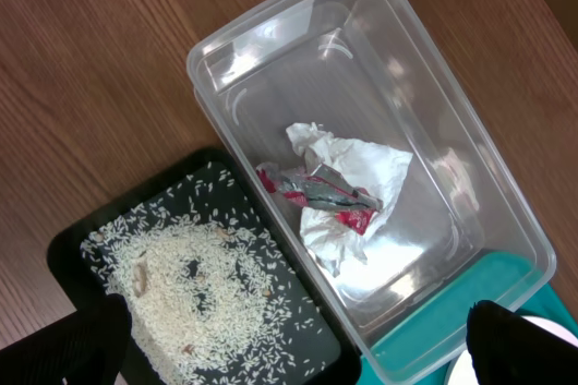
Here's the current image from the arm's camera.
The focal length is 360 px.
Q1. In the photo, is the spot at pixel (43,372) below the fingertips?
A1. yes

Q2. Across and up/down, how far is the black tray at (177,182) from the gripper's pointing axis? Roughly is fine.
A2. left: 13 centimetres, then down: 8 centimetres

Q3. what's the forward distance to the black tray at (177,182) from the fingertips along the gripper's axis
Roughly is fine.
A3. approx. 26 centimetres

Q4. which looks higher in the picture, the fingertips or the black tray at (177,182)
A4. the black tray at (177,182)

